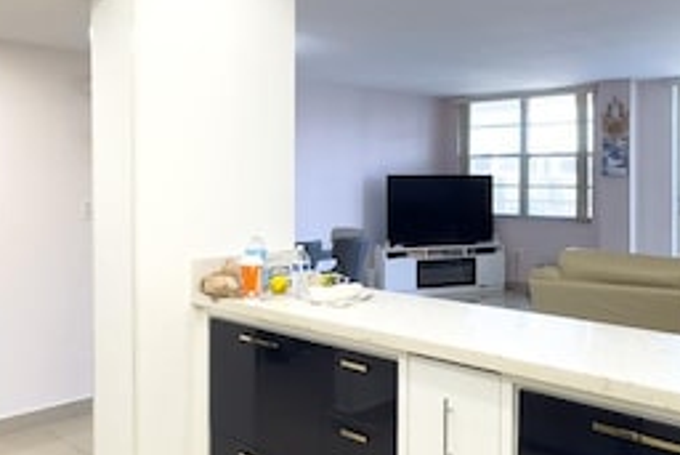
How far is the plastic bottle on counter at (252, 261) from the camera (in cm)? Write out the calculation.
Edges: (255, 234), (247, 297)
Actual size ≈ 24.7 cm
Size in pixels = √((255 − 247)² + (297 − 234)²) = 64 px
Focal length ≈ 690 px
Depth = focal length × actual size ÷ size in pixels = 690 × 24.7 ÷ 64 = 266.3 cm
